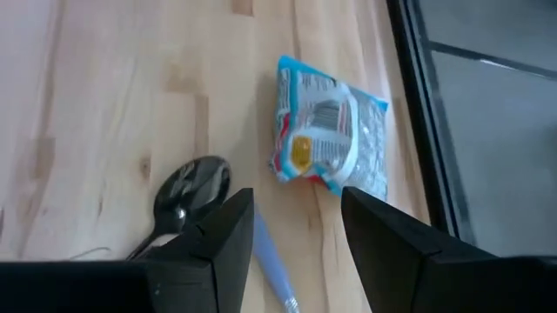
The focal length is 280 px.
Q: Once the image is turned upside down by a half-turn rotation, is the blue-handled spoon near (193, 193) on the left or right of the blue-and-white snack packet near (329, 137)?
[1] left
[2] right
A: 2
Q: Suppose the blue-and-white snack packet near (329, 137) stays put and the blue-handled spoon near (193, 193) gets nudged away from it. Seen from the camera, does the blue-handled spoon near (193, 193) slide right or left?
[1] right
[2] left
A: 2
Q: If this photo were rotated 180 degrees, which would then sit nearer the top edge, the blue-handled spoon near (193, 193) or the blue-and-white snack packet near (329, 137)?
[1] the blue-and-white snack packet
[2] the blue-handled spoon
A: 2
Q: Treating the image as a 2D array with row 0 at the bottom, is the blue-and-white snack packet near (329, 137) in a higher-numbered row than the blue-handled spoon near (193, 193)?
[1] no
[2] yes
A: 2
